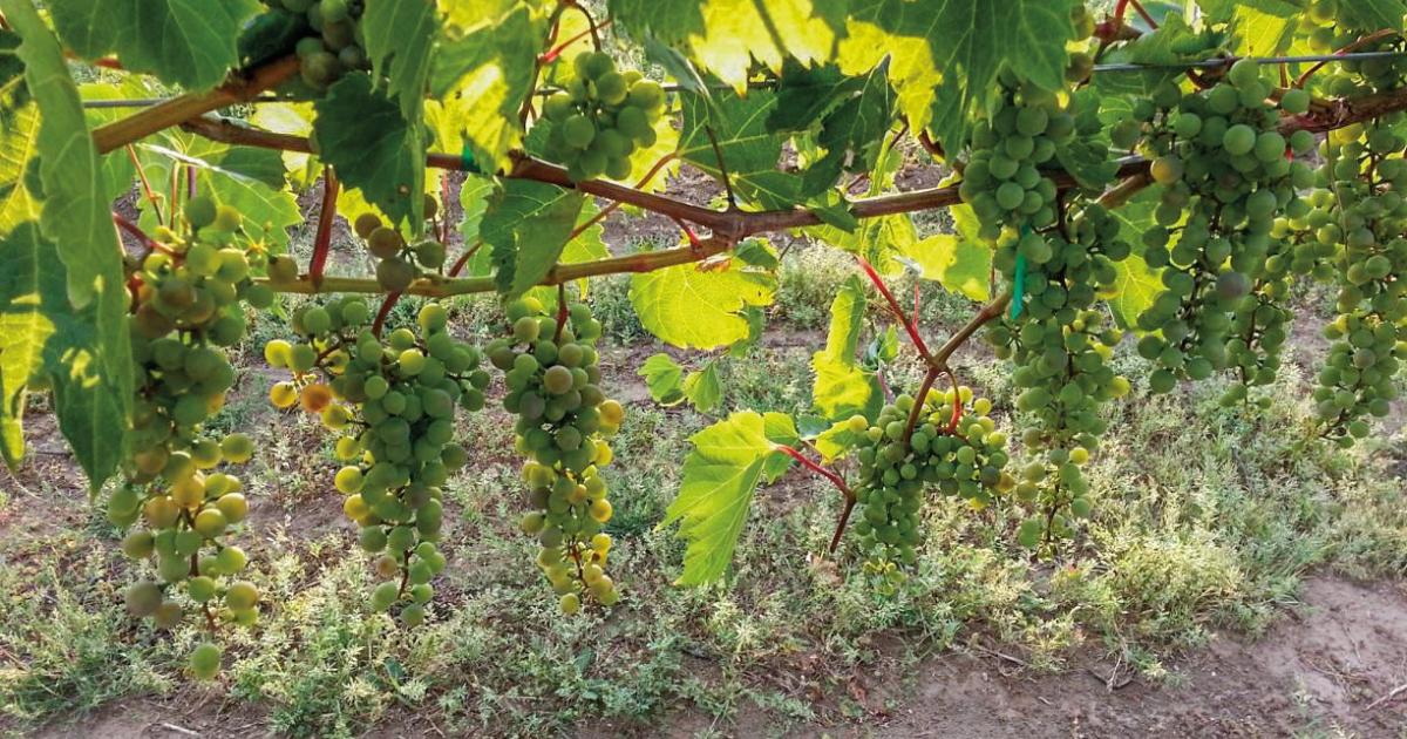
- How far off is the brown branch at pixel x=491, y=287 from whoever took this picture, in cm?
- 66.4cm
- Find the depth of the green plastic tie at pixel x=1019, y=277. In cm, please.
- 66.6cm
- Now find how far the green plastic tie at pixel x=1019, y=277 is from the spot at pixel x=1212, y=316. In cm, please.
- 8.3cm
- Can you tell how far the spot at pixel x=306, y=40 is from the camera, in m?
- 0.543m
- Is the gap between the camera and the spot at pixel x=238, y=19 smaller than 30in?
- yes
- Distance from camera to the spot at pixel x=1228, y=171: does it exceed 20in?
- yes
